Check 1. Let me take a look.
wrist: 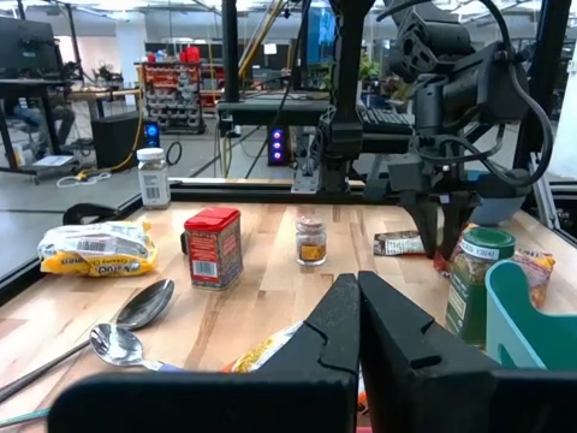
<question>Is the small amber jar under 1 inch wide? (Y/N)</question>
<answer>N</answer>
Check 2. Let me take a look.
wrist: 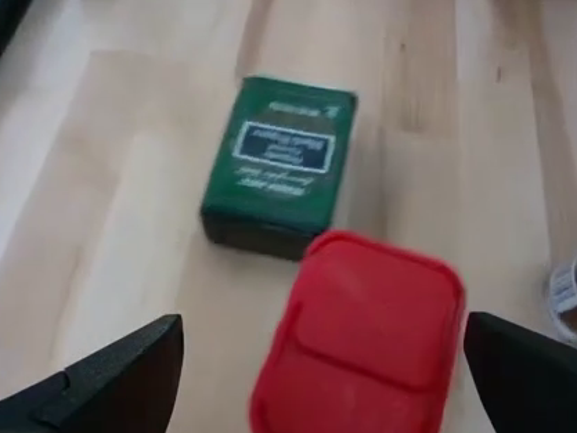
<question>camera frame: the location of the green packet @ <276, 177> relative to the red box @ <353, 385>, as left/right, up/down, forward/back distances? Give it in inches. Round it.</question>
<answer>1 inch to the left; 3 inches up; 3 inches forward</answer>
